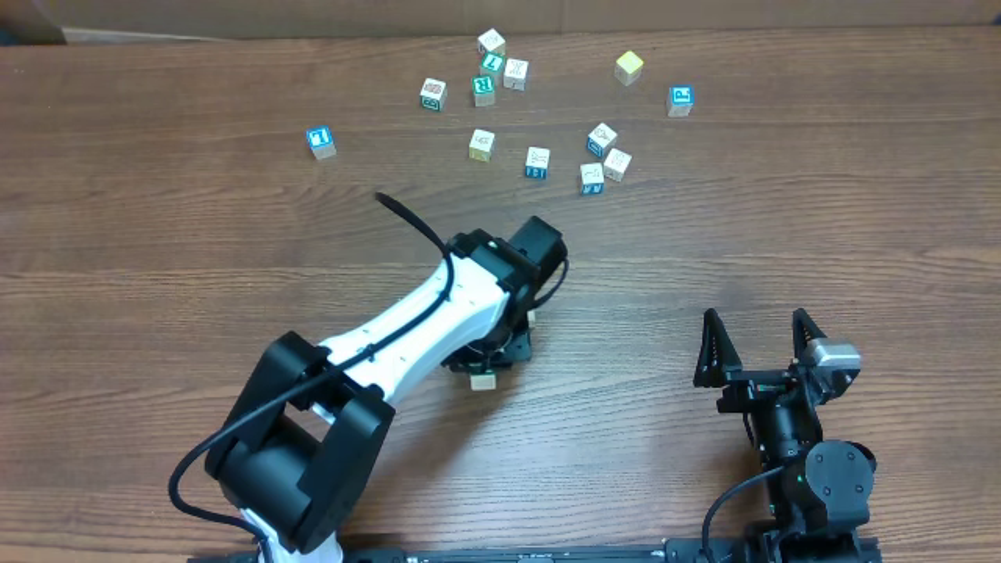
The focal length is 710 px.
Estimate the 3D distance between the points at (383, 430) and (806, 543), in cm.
42.5
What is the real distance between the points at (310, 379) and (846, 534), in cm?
51.3
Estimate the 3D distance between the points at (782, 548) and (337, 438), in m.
0.432
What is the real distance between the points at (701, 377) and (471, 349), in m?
0.238
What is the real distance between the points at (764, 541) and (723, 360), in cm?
17.3
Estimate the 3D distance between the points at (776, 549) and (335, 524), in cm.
39.9
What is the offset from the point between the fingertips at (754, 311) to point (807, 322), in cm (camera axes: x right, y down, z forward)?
5.2, 1.1, -1.1
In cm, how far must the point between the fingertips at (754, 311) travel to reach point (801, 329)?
5.5
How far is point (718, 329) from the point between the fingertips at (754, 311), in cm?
6.1
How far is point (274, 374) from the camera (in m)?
0.456
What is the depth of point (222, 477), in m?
0.475
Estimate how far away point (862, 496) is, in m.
0.583
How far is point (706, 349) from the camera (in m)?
0.738
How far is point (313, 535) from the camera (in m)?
0.463
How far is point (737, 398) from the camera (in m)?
0.691
